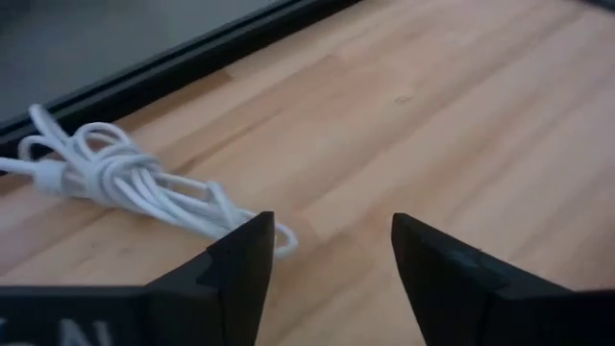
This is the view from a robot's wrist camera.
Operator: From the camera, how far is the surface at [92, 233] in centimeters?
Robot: 17.2 cm.
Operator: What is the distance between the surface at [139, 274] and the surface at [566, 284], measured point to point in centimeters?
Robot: 21.9 cm.
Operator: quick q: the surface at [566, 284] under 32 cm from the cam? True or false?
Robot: True.
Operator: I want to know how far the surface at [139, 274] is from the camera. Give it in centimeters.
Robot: 16.1 cm.
